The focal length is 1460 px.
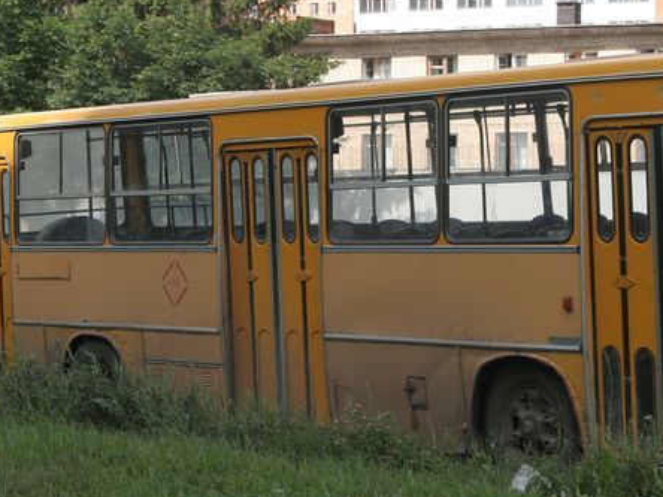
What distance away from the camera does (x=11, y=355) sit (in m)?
14.5

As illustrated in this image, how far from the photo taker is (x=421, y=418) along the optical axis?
10.9 m

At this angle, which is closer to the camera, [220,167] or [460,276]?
[460,276]

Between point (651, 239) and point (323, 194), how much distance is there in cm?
341

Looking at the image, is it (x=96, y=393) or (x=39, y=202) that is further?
(x=39, y=202)

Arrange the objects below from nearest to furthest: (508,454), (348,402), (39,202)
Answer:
(508,454) < (348,402) < (39,202)

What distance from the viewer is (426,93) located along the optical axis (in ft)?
36.3

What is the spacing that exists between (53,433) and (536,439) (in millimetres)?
3332

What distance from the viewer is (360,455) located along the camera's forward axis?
9.24m

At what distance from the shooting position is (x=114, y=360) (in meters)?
14.2

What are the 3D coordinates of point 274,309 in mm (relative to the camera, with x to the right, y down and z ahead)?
(-474, 508, 12343)

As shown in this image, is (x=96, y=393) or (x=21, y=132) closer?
(x=96, y=393)

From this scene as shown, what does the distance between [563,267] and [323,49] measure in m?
47.0

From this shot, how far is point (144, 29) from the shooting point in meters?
38.4

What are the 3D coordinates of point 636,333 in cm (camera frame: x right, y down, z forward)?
(195, 55, 928)

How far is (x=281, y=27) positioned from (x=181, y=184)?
32.5 meters

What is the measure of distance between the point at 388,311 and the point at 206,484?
303 cm

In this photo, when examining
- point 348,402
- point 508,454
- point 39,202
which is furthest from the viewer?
point 39,202

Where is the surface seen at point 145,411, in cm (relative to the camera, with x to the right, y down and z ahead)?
(-135, 118, 1094)

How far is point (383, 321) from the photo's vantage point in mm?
11269

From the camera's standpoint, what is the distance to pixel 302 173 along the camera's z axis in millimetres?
12095

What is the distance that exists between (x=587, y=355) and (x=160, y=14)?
36.5 m

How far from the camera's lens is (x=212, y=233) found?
1291 cm
